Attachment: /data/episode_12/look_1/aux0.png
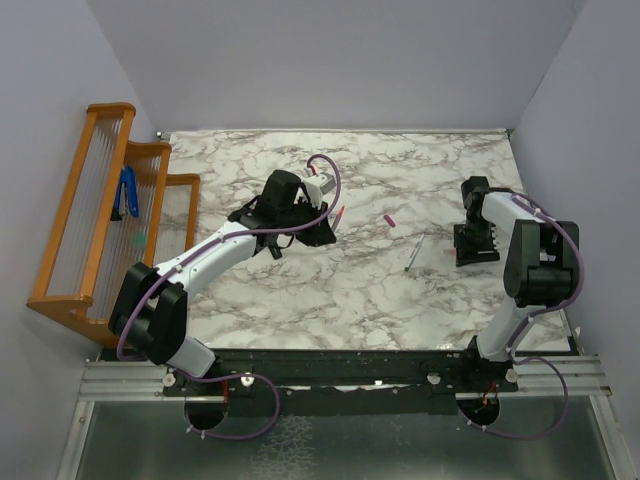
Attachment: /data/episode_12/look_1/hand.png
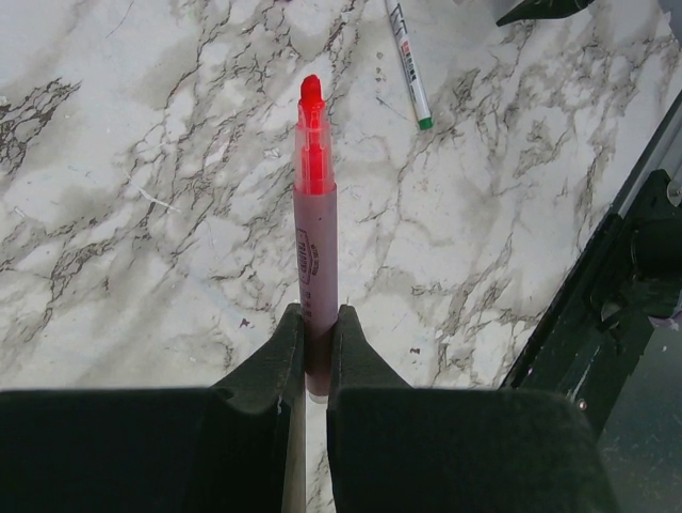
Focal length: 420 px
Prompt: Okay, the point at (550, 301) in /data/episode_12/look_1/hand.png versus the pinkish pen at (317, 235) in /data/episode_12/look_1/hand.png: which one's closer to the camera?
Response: pinkish pen at (317, 235) in /data/episode_12/look_1/hand.png

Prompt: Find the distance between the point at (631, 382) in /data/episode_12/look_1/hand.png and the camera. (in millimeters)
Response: 448

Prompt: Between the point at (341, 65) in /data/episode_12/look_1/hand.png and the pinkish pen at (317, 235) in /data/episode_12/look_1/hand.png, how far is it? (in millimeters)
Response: 245

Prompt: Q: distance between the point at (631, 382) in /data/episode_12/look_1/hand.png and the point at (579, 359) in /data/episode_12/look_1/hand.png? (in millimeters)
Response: 90

